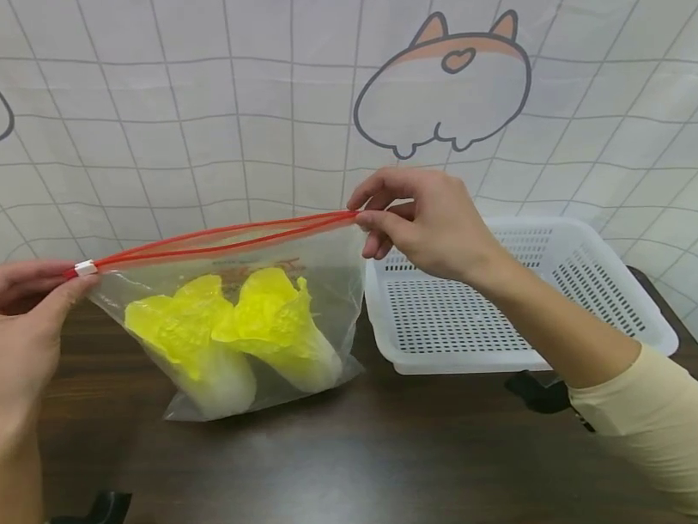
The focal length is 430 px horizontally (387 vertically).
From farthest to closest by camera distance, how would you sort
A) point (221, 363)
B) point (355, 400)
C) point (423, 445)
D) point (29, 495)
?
point (355, 400)
point (423, 445)
point (221, 363)
point (29, 495)

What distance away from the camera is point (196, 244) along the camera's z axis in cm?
36.7

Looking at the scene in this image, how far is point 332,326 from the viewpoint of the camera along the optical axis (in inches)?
20.59

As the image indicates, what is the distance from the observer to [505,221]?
0.680m

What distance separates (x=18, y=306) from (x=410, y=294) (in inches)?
16.19

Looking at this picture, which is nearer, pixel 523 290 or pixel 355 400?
pixel 523 290

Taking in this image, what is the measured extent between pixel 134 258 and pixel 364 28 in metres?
0.333

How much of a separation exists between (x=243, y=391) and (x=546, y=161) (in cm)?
51.2

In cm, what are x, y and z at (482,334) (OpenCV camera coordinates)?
(15.8, 9.6, 51.5)

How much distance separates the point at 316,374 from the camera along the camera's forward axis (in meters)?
0.467

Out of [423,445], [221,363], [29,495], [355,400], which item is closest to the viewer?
[29,495]

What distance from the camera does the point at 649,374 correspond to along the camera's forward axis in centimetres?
28.7

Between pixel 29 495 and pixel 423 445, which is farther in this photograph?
pixel 423 445

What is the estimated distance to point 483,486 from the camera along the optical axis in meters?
0.460

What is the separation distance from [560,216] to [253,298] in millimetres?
491

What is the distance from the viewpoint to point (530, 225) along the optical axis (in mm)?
681

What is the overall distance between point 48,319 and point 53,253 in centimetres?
43.5

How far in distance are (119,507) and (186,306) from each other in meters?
0.185

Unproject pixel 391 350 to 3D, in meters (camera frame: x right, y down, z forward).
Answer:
(0.048, 0.112, 0.484)

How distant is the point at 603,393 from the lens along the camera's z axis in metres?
0.301

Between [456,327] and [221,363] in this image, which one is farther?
[456,327]

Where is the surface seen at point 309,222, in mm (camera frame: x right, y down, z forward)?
(-37, -40, 393)

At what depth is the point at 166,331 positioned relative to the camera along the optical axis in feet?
1.239
